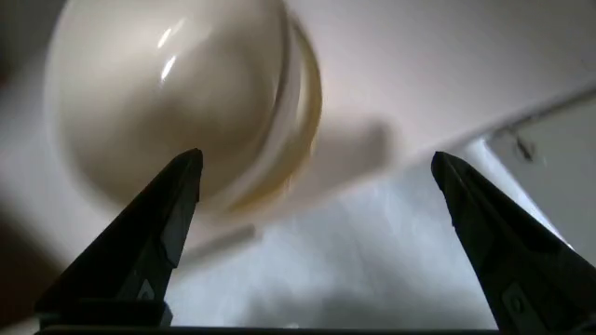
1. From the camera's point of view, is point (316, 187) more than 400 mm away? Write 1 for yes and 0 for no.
0
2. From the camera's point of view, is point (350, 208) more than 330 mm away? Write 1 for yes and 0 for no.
1
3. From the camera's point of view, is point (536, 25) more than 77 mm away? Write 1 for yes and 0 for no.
1
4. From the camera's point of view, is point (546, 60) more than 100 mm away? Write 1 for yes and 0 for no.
1
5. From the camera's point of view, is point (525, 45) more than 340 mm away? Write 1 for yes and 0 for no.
0
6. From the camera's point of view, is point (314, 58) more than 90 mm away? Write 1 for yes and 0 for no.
1
